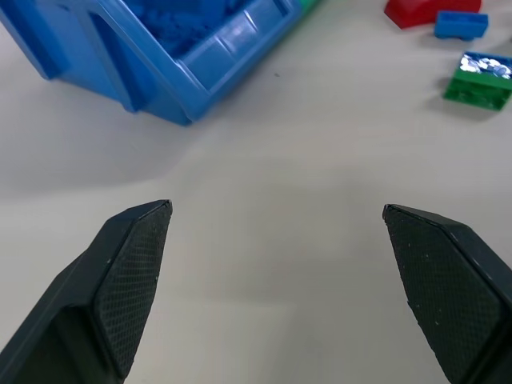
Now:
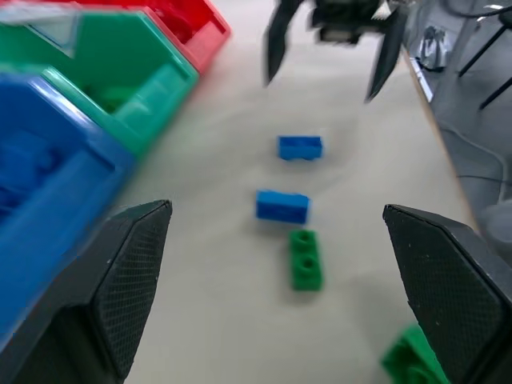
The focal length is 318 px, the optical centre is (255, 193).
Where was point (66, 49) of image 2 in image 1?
out of view
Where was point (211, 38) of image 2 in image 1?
out of view
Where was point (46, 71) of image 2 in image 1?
out of view
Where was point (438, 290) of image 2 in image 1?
on the gripper
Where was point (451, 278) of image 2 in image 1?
on the gripper
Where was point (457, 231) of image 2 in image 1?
on the gripper
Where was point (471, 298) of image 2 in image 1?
on the gripper
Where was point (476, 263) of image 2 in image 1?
on the gripper
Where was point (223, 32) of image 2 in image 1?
out of view
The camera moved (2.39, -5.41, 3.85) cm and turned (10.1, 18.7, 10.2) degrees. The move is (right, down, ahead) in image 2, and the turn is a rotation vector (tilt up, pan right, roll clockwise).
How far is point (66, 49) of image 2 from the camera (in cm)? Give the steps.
Match in image 1: out of view, so can't triangulate
Depth ≈ 28.0 cm
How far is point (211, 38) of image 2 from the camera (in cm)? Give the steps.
Match in image 1: out of view, so can't triangulate
Depth ≈ 33.1 cm
